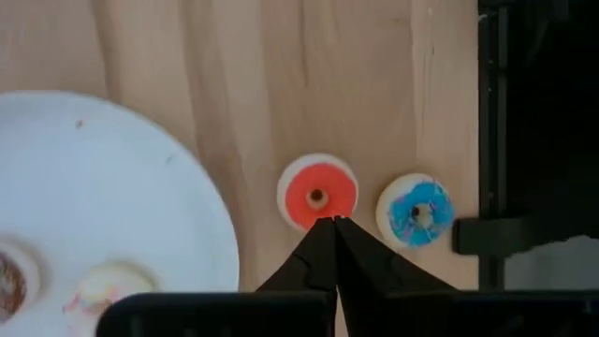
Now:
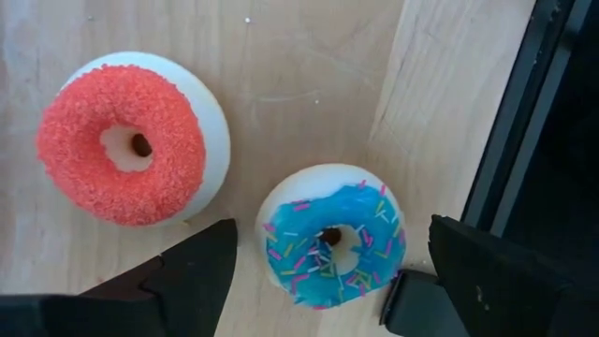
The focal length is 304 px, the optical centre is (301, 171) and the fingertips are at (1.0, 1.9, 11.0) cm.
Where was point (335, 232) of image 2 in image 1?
[416, 208]
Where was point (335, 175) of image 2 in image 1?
[410, 181]
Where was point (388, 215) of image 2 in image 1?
[440, 191]
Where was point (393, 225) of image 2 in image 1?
[444, 195]
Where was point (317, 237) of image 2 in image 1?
[410, 212]
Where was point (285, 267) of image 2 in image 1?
[399, 230]
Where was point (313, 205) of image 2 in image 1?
[405, 198]
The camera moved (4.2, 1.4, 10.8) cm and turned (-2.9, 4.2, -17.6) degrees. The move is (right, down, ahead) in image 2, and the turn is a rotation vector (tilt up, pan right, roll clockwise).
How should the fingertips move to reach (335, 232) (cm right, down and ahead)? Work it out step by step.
Match in image 1: (416, 208)
Lens distortion: small
With the camera's turn undone = (416, 208) rotated by (2.9, -4.2, 17.6) degrees = (377, 221)
Parallax in x = 377 - 335 = 42 px
Pixels from centre = 377 - 301 = 76 px
Depth = (focal length * move right - pixels from centre * move ahead) / parallax = (304 * 4.2 - 76 * 10.8) / 42 = (1276.8 - 820.8) / 42 = 456 / 42 = 10.9 cm
Right of the camera = (x - centre x) * depth / focal length = (335 - 301) * 10.9 / 304 = 1.2 cm
Down from the camera = (y - centre y) * depth / focal length = (232 - 171) * 10.9 / 304 = 2.2 cm
Offset = (right, down, depth) - fingertips = (1.2, 2.2, 10.9) - (1.0, 1.9, 11.0) = (0.2, 0.3, -0.1) cm
Would closing now pinch that exact spot? yes
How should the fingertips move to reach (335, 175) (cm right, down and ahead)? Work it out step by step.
Match in image 1: (410, 181)
Lens distortion: small
With the camera's turn undone = (410, 181) rotated by (2.9, -4.2, 17.6) degrees = (380, 194)
Parallax in x = 380 - 335 = 45 px
Pixels from centre = 380 - 301 = 79 px
Depth = (focal length * move right - pixels from centre * move ahead) / parallax = (304 * 4.2 - 79 * 10.8) / 45 = (1276.8 - 853.2) / 45 = 423.6 / 45 = 9.4 cm
Right of the camera = (x - centre x) * depth / focal length = (335 - 301) * 9.4 / 304 = 1.1 cm
Down from the camera = (y - centre y) * depth / focal length = (175 - 171) * 9.4 / 304 = 0.1 cm
Offset = (right, down, depth) - fingertips = (1.1, 0.1, 9.4) - (1.0, 1.9, 11.0) = (0.1, -1.8, -1.6) cm
Would closing now pinch that exact spot? no
